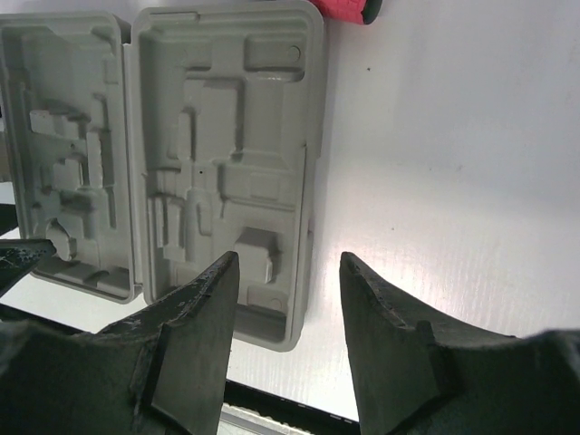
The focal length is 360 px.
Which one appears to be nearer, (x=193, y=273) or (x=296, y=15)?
(x=296, y=15)

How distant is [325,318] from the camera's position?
237mm

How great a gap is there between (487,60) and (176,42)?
17.7 centimetres

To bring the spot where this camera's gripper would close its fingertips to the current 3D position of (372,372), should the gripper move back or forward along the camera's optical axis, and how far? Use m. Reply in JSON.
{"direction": "back", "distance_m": 0.059}

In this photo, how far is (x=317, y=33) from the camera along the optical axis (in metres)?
0.176

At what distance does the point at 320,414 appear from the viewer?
0.851ft

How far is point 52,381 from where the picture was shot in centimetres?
3.7

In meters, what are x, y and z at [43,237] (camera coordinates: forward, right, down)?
(0.299, -0.213, 0.018)

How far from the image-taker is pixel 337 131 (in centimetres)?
20.6

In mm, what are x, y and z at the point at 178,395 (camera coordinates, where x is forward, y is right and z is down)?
(68, -22, 35)

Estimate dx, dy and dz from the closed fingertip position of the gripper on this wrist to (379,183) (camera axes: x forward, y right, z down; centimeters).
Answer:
(5.5, 5.2, -3.6)

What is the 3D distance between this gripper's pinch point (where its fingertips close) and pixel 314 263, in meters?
0.084

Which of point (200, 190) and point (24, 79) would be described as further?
point (24, 79)

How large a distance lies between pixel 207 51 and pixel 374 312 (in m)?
0.191

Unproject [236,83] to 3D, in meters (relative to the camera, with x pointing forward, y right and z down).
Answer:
(0.207, -0.033, -0.078)

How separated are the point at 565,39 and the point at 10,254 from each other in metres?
0.338

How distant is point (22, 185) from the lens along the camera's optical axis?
288 millimetres

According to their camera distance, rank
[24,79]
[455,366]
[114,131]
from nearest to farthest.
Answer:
[455,366], [114,131], [24,79]

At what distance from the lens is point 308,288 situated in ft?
0.763

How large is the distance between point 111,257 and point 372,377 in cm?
25.8

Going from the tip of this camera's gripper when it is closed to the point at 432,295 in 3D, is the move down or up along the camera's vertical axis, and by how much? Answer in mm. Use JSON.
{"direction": "down", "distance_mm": 30}

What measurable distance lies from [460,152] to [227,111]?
13.3 centimetres

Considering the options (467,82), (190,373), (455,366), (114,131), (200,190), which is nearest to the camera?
(455,366)

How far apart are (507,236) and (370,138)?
90 millimetres

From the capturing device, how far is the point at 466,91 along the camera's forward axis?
179mm

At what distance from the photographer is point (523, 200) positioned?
181 mm
